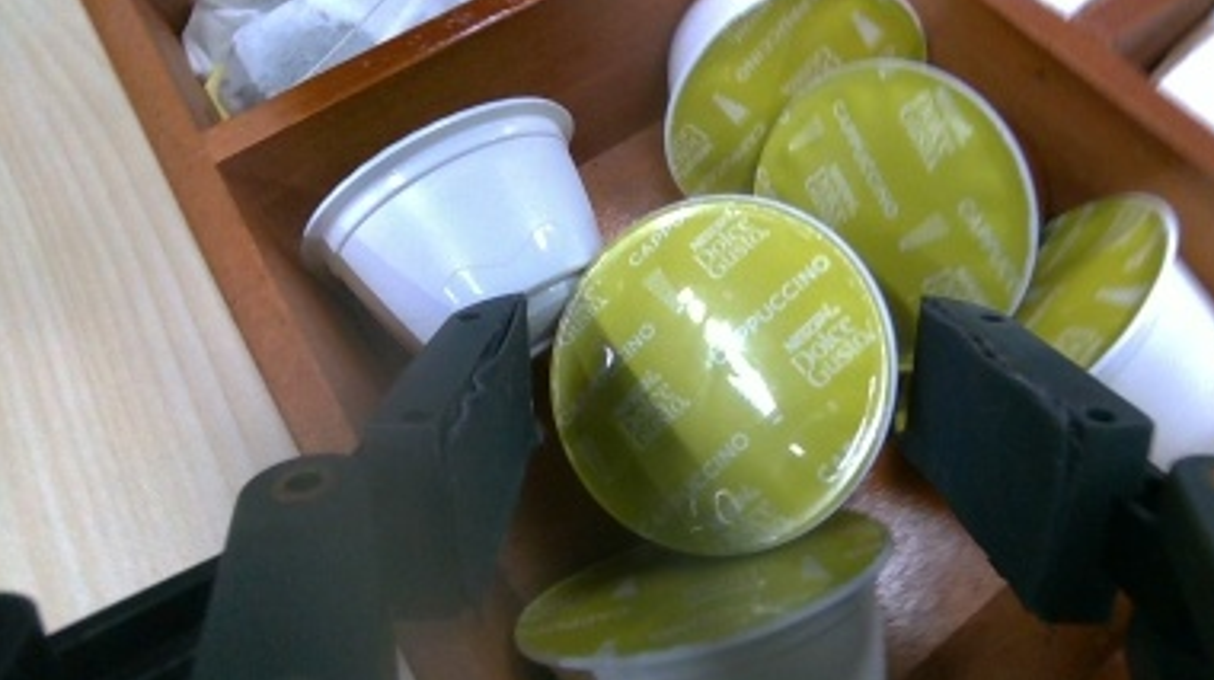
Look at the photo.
Operator: Hey, how wide's the lid at (723, 375)? Reply in plain English.
Robot: It measures about 5.2 cm.
Operator: Camera-to-lid at (723, 375) range? Reply in plain English.
Robot: Maybe 10.0 cm.
Operator: What's the depth of the wooden box at (560, 33) in this frame? Reply in plain English.
Robot: About 12.7 cm.
